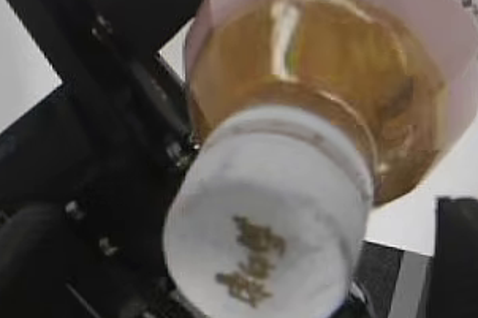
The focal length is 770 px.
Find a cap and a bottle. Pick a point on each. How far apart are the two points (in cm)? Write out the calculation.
Cap: at (266, 220), depth ≈ 11.9 cm
Bottle: at (337, 41), depth ≈ 14.7 cm
Offset in the image plane ≈ 3.2 cm
Depth offset = 14.7 - 11.9 = 2.8 cm
Distance = √(offset in the image plane² + depth offset²) = √(3.2² + 2.8²) = 4.3 cm
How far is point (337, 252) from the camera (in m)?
0.117
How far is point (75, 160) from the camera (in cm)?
21.0
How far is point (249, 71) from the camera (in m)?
0.152
